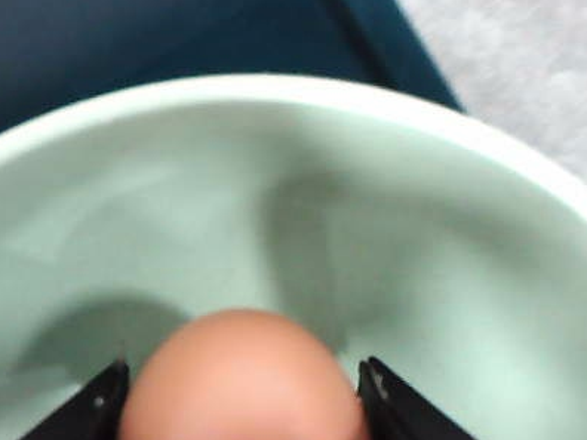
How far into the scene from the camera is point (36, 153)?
76mm

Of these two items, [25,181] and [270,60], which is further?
[270,60]

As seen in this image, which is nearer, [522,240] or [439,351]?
[522,240]

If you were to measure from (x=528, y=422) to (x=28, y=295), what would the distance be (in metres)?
0.09

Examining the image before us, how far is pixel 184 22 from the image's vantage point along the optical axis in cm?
13.5

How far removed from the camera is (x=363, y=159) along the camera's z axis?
3.84 inches

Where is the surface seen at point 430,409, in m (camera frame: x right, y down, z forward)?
(0.021, 0.029, 0.106)

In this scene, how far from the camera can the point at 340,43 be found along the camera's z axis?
0.461 ft

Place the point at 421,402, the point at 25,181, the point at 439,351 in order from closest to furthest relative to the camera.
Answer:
the point at 25,181, the point at 421,402, the point at 439,351

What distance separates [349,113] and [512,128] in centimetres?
8.1

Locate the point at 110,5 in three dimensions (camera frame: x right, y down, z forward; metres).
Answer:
(-0.037, -0.043, 0.133)

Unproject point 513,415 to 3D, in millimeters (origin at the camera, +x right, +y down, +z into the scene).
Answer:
(38, 34, 121)

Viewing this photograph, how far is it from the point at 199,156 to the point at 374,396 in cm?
4.9

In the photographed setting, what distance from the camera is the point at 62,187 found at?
9.1 cm

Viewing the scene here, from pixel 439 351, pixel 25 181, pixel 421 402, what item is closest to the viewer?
pixel 25 181

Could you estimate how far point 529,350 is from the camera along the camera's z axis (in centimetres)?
11.5

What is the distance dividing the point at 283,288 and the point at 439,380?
3.5cm

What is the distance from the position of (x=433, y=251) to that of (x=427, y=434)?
33mm

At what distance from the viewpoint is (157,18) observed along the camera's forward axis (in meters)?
0.14

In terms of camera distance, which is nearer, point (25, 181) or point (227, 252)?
point (25, 181)

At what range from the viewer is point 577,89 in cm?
15.3

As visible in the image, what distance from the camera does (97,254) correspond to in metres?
0.12

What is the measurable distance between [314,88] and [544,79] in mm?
90
